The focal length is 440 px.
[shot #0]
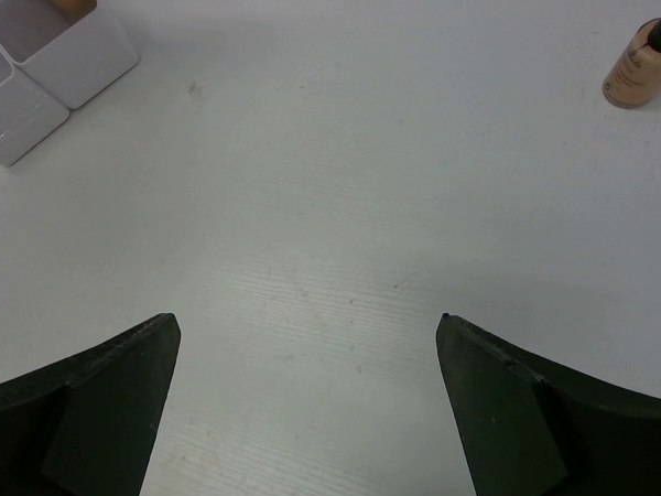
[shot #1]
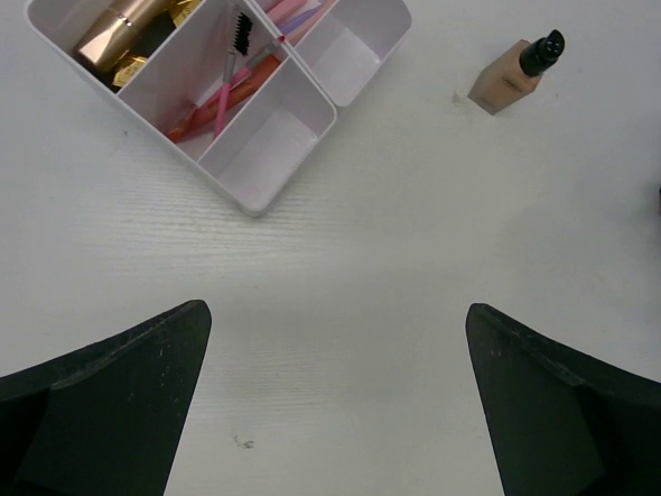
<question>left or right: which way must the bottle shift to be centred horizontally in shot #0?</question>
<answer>left</answer>
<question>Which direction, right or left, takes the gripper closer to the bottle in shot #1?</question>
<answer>right</answer>
